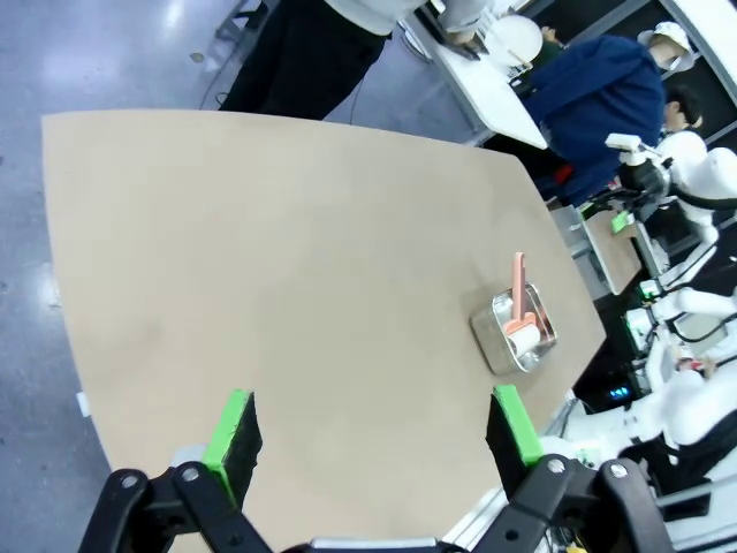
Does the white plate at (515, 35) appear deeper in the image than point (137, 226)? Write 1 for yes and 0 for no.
1

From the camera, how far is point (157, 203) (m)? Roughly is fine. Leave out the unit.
0.38

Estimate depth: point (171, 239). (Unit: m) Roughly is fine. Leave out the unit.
0.38

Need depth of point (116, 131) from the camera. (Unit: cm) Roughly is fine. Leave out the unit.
38

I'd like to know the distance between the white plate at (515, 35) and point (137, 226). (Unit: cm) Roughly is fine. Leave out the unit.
198

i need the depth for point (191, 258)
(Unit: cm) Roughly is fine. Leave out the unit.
39

